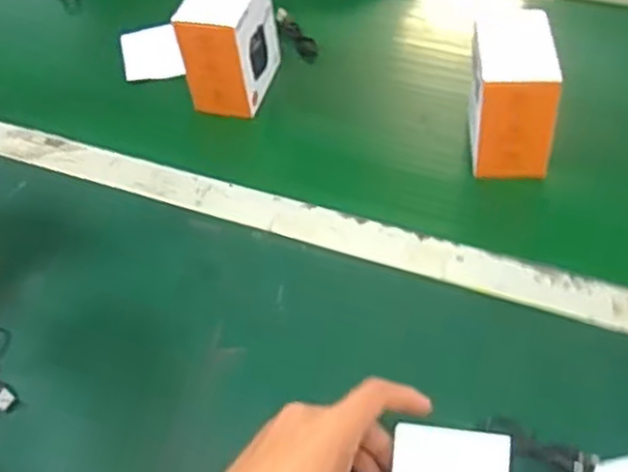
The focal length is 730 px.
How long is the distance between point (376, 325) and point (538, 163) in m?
0.200

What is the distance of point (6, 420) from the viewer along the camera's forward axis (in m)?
0.539

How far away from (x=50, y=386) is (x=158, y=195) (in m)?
0.192

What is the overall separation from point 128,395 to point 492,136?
13.98 inches

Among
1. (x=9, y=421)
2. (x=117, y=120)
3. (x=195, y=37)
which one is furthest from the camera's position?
(x=117, y=120)

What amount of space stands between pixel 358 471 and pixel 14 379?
0.266 metres

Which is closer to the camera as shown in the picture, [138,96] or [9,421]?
[9,421]

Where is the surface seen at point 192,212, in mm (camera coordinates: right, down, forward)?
(-106, -21, 648)

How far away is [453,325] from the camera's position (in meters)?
0.568

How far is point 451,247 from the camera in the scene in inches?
23.62

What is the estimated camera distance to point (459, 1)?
0.790 m

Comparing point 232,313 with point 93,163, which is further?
point 93,163

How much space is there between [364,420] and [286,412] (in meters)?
0.045

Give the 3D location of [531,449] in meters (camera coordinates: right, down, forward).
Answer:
(0.136, 0.132, 0.459)

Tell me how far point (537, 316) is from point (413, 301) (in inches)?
3.74

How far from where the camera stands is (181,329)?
1.872ft

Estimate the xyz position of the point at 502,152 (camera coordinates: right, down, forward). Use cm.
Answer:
(16.1, -7.1, 61.6)

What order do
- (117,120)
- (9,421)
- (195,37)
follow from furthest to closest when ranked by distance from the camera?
(117,120)
(195,37)
(9,421)

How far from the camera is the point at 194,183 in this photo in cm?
67.5

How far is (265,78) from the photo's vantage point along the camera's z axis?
76.7 cm

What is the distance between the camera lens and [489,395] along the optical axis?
546 mm

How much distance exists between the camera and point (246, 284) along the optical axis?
0.592m

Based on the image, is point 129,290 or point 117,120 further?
point 117,120
